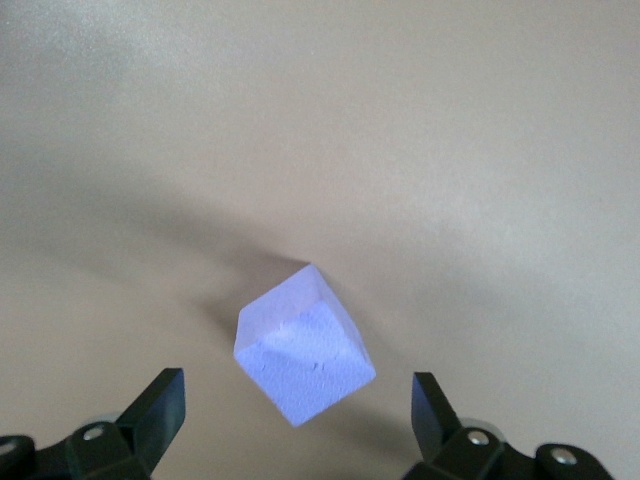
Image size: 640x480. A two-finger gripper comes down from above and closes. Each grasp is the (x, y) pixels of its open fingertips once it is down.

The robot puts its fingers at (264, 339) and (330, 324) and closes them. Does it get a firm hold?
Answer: No

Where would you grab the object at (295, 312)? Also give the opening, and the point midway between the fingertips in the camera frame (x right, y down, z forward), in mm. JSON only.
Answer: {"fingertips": [[245, 379], [360, 293]], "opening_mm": 89, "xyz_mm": [-13, 57, 238]}

